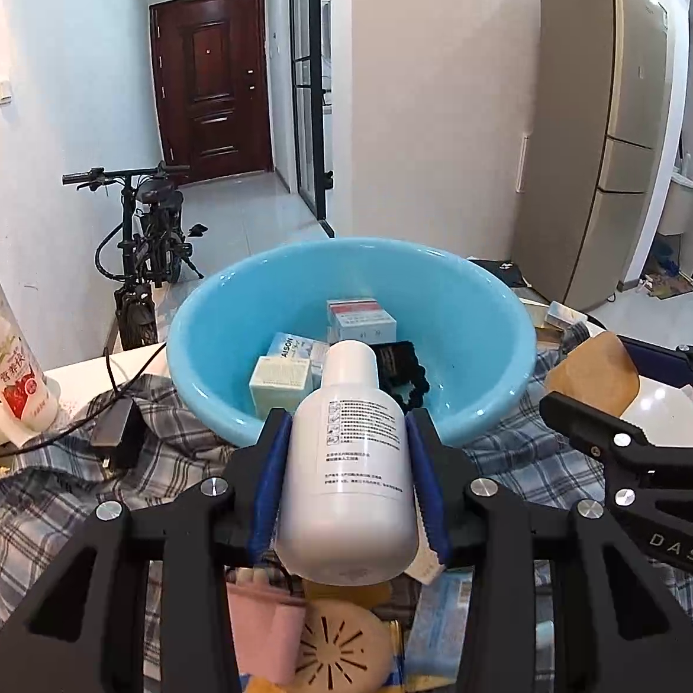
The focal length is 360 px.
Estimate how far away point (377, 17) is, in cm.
102.5
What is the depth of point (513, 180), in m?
1.655
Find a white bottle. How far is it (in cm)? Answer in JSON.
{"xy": [348, 455], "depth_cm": 9.0}
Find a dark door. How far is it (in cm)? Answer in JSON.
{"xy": [213, 84], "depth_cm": 296.0}
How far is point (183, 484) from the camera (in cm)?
28.7
